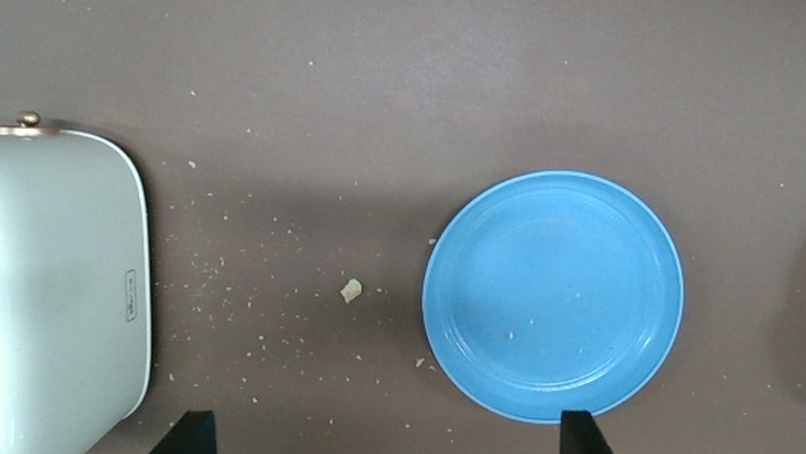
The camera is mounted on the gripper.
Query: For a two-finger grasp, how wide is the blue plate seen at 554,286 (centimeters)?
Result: It measures about 19.8 centimeters.
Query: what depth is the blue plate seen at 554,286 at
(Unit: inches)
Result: 18.1 inches.
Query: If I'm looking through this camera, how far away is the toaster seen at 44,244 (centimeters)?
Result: About 32.8 centimeters from the camera.
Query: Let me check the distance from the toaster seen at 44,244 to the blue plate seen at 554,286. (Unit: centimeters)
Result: Around 34.5 centimeters.
